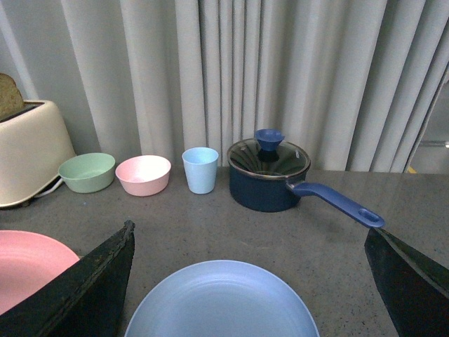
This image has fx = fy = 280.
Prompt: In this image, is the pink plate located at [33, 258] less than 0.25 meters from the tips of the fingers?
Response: No

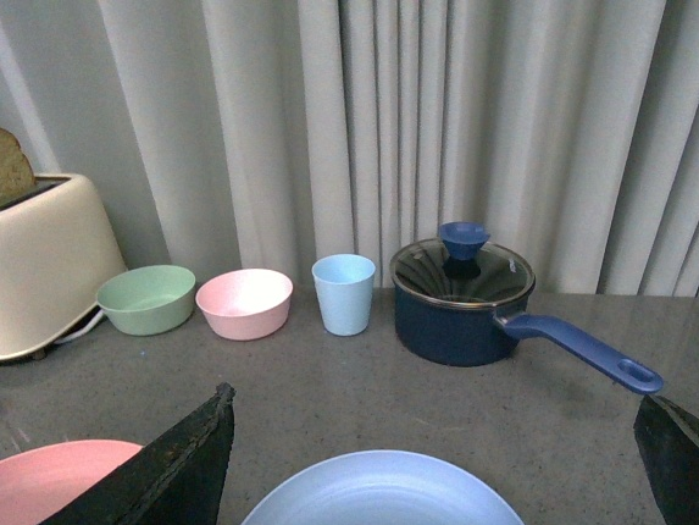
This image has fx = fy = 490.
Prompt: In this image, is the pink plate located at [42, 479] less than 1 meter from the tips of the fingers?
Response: Yes

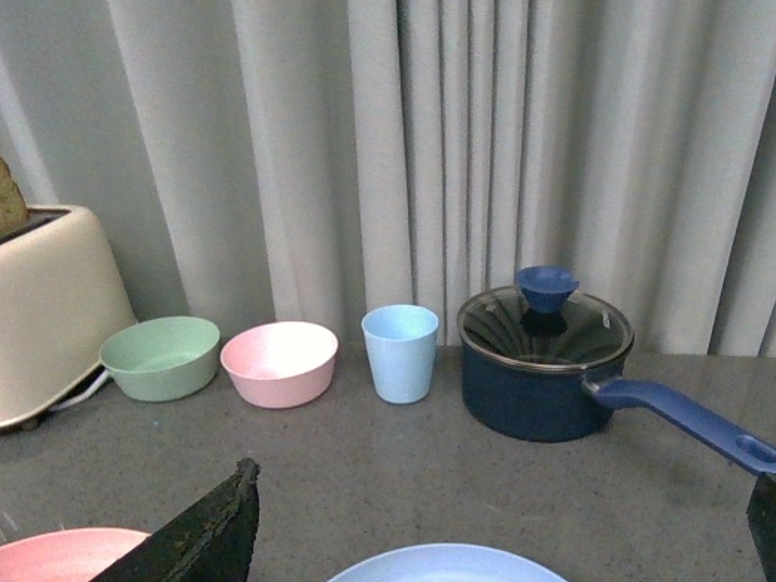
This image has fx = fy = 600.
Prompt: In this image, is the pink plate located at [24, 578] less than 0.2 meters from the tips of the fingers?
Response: No

